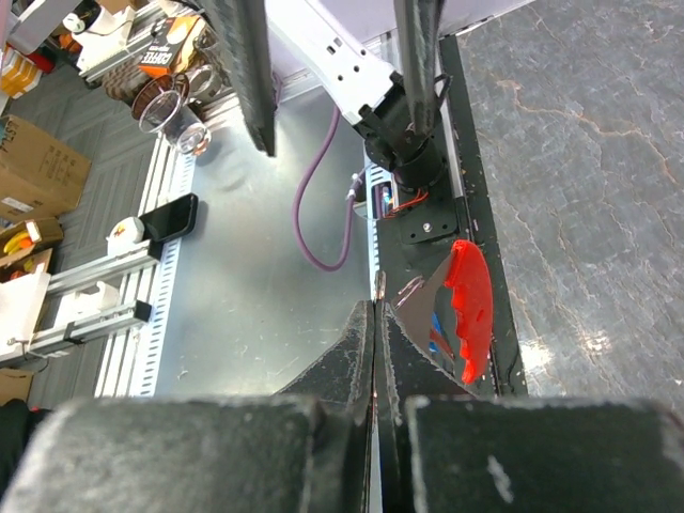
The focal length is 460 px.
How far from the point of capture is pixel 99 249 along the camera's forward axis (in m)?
2.40

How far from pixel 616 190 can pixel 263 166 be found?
517 millimetres

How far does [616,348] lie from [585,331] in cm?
3.0

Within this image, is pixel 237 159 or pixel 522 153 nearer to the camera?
pixel 522 153

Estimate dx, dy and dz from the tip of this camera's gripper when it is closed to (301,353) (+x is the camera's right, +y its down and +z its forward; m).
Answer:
(-0.058, 0.100, 0.416)

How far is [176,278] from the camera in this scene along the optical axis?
2.437ft

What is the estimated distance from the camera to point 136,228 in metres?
0.80

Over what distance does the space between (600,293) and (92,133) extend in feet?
10.89

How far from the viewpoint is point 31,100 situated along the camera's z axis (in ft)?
12.77

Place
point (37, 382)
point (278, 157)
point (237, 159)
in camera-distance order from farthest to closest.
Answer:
point (37, 382), point (237, 159), point (278, 157)

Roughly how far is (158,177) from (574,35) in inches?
28.99

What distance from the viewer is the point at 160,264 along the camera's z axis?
0.78 meters

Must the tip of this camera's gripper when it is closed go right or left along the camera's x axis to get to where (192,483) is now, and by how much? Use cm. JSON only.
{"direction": "left", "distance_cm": 2.1}

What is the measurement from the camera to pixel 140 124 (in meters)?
0.84

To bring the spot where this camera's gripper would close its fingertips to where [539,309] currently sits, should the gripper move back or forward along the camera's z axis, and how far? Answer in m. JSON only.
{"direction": "forward", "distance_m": 0.299}

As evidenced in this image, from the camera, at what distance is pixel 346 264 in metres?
0.59

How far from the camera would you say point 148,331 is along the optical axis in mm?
719

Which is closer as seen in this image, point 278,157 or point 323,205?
point 323,205

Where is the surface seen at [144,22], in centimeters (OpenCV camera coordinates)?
(-49.8, -59.3, 120.7)

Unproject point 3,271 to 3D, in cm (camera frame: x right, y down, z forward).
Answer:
(-180.3, 8.3, 260.7)

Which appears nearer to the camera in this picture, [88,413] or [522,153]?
[88,413]

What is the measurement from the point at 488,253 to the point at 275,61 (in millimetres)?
521

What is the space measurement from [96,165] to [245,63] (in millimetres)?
3102

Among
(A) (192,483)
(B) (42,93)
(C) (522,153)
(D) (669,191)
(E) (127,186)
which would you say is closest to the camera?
(A) (192,483)

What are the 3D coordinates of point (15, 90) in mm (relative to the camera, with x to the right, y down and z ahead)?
(-2600, -1331, 3888)

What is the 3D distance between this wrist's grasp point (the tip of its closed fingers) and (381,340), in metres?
0.04

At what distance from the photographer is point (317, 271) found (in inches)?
23.97
